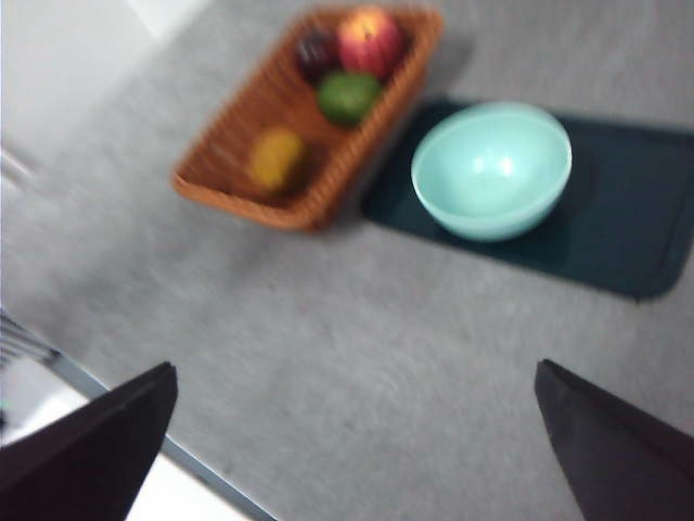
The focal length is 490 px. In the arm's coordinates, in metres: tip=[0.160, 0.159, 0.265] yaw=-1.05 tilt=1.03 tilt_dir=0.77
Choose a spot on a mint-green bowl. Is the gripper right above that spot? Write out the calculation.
Mint-green bowl: at (492, 167)
Spot straight below the gripper: (502, 514)
Offset right in the image: about 0.040 m (measured parallel to the ground, though from here the point appears left of the landing spot)
Offset up in the image: about 0.265 m
Image right, in the arm's axes = (cos(yaw), sin(yaw)) = (cos(-1.05), sin(-1.05)) = (0.498, -0.867)
Image up, in the arm's axes = (-sin(yaw), cos(yaw)) = (0.867, 0.498)
Move = offset right * image right + offset up * image up = 0.040 * (0.498, -0.867) + 0.265 * (0.867, 0.498) = (0.250, 0.097) m
Goal = tip + move = (0.160, 0.159) + (0.250, 0.097) = (0.410, 0.256) m
Distance to move = sqrt(0.250^2 + 0.097^2) = 0.268 m
Lined up (within 0.02 m)? 0.268 >= 0.02, so no
